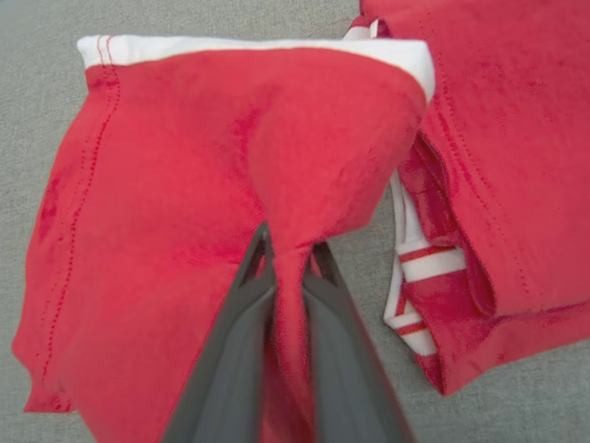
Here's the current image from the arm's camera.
Would the spot at pixel [164, 18] be more than 0.3 m from the camera in this shot? Reply YES or NO.
NO
What's the length of the vector from the spot at pixel [575, 134] to the spot at pixel [427, 350] (metres)?
Approx. 0.104 m
Depth reading at the spot at pixel [575, 134] (metres)?
Approx. 0.148 m
What's the distance between the spot at pixel [576, 6] and the spot at pixel [175, 258] (metres)?
Approx. 0.191 m
